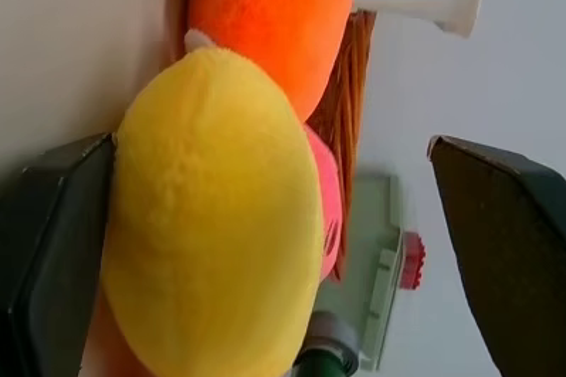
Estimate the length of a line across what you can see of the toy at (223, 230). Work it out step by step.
Actual size ≈ 3.9 cm
Opposite edges: (110, 218), (321, 242)
Size in the image = sqrt((321 - 110)^2 + (242 - 218)^2) = 212 px
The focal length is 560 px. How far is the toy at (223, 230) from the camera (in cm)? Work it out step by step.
Depth = focal length * actual size / size in the image = 560 * 3.9 / 212 = 10.3 cm
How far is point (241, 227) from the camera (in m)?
0.10
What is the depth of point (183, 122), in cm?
9.7
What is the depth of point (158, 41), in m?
0.14
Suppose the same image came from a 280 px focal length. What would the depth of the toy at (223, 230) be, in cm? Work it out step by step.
Depth = focal length * actual size / size in the image = 280 * 3.9 / 212 = 5.2 cm
